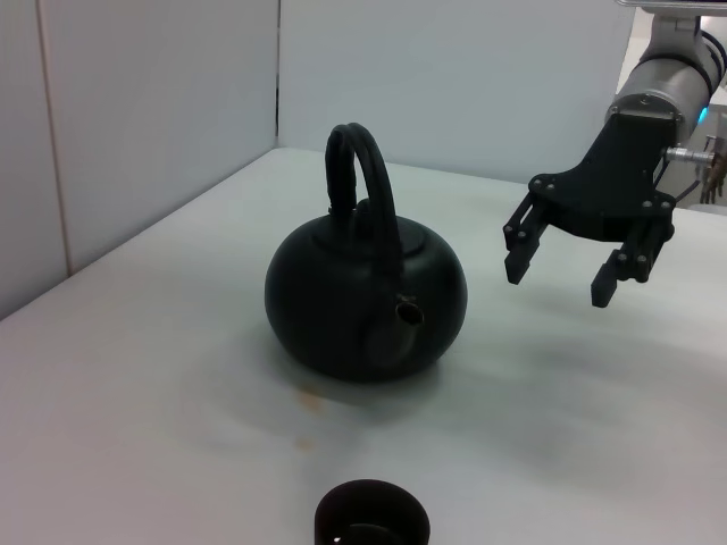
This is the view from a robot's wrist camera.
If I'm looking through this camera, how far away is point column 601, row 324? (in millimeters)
536 mm
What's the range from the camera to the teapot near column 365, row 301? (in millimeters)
390 mm
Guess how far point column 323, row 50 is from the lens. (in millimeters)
833 mm
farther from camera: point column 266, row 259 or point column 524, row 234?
Point column 266, row 259
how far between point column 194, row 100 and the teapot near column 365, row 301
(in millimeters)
378 mm
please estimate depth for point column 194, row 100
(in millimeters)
676 mm
